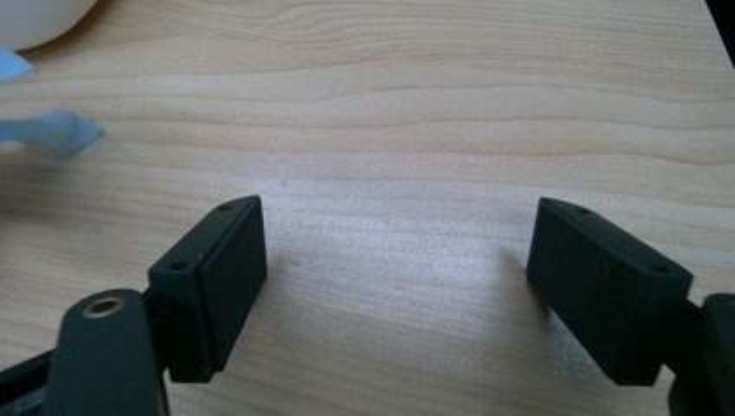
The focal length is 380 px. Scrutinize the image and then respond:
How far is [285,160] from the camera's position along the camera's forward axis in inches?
4.77

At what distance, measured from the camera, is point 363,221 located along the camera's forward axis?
0.111 m

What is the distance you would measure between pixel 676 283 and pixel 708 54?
0.141 m

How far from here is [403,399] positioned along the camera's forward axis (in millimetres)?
88

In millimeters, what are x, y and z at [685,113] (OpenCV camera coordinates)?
(112, -33, 132)

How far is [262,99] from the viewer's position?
134 millimetres

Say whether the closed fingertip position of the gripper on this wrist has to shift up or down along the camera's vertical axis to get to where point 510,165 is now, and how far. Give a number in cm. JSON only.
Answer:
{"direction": "up", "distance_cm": 2.0}

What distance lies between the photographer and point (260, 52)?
14.5 cm

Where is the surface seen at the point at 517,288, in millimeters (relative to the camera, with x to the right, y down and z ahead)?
(41, 22, 102)

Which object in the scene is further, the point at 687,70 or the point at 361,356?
the point at 687,70

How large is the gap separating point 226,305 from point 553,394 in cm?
7.8

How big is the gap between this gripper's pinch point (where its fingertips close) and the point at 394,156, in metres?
0.025

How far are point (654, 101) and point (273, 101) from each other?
13.7cm

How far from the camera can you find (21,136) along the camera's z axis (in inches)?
4.26

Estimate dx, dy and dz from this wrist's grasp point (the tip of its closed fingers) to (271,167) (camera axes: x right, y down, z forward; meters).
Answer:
(-0.039, -0.019, 0.007)

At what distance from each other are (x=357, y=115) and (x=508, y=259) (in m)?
0.068

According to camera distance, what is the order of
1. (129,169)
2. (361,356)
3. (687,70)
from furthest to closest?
(687,70), (129,169), (361,356)

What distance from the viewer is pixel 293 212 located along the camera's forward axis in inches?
4.42

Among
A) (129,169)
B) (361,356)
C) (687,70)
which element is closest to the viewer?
(361,356)

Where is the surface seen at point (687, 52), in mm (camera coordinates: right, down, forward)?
(126, -61, 147)

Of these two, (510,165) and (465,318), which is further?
(510,165)

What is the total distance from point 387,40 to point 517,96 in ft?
0.179

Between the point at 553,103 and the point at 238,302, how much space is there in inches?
4.83

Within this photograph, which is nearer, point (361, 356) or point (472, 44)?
point (361, 356)

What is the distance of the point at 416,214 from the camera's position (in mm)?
112

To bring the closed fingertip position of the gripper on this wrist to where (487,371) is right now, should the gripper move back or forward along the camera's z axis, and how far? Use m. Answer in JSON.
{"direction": "back", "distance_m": 0.021}

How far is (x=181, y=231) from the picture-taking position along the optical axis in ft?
0.358
